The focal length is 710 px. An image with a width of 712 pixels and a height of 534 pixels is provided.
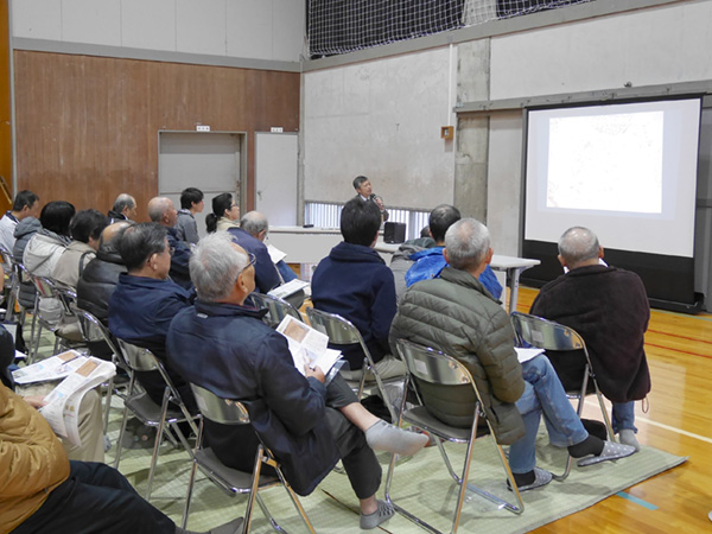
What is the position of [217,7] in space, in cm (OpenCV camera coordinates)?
(-228, -427, 1173)

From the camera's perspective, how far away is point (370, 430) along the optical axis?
108 inches

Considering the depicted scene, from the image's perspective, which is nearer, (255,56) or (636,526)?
(636,526)

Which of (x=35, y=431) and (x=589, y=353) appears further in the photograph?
(x=589, y=353)

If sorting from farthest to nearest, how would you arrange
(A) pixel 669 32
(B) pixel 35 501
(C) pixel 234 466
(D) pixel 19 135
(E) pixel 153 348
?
(D) pixel 19 135 → (A) pixel 669 32 → (E) pixel 153 348 → (C) pixel 234 466 → (B) pixel 35 501

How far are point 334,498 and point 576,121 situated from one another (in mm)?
6264

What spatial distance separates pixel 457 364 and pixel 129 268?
1595 mm

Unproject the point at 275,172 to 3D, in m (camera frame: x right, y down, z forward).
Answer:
(-1.42, -1.68, 12.67)

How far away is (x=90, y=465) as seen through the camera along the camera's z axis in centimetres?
237

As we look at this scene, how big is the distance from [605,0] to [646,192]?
2208 millimetres

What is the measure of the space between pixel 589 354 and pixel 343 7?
9.69 meters

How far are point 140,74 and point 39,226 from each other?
5.60 metres

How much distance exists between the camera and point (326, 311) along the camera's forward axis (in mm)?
3713

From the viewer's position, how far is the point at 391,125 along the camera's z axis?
36.1 ft

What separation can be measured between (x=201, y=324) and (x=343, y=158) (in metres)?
9.74

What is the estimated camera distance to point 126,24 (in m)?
11.0

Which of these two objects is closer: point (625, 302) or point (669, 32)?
point (625, 302)

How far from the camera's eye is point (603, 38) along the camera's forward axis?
7.96 m

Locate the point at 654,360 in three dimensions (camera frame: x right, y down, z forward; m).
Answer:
(2.42, 0.76, 5.78)

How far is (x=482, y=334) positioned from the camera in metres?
2.80

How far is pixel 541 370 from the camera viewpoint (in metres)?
3.23

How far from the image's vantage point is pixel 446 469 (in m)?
3.63

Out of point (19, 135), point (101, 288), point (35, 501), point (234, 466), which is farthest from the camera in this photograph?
point (19, 135)
